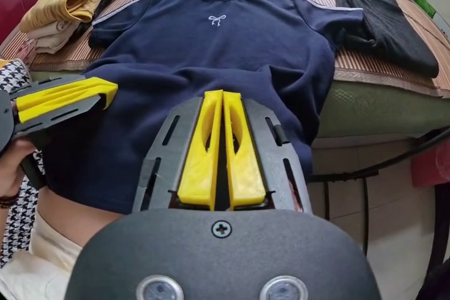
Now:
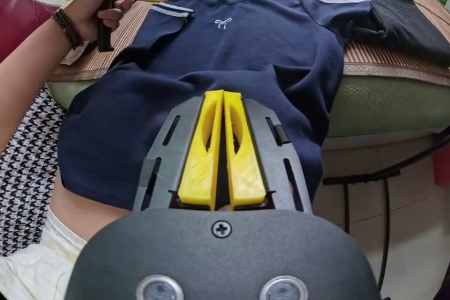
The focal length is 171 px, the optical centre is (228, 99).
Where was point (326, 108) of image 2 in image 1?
[316, 111]
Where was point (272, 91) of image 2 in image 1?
[268, 92]
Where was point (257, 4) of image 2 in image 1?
[252, 3]
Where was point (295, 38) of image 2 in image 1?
[289, 41]
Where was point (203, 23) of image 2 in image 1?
[197, 18]
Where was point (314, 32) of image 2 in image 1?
[307, 36]
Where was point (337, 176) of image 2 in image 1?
[318, 174]
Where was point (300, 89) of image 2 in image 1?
[293, 91]
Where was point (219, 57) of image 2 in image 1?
[213, 55]
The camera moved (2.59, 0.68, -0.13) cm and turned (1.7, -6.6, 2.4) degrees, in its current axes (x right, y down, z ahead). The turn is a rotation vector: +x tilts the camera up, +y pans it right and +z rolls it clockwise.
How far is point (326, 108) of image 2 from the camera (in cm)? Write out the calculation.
Match in image 1: (316, 111)
Lens distortion: too large to triangulate
Depth ≈ 27.7 cm
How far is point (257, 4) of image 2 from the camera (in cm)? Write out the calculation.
Match in image 1: (252, 3)
Lens distortion: too large to triangulate
Depth ≈ 46.3 cm
